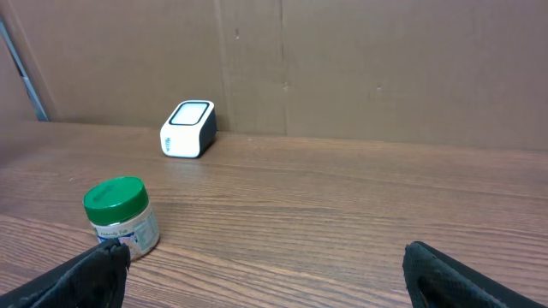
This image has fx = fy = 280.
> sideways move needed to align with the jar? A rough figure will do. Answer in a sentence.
It comes to 17 cm left.
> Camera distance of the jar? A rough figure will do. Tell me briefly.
Approximately 30 cm.
